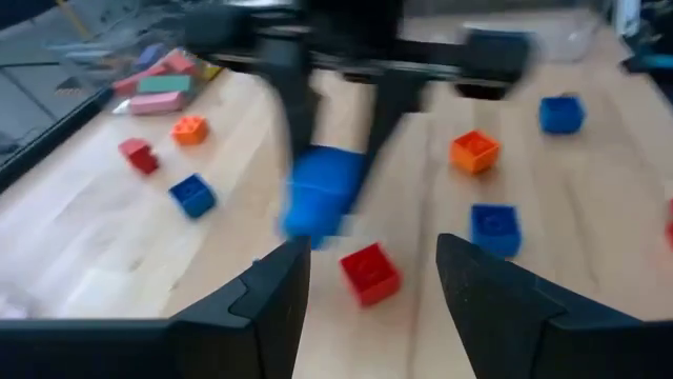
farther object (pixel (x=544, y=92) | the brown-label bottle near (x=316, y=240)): not in frame
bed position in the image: not visible
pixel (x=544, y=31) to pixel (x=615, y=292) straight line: 40.3 cm
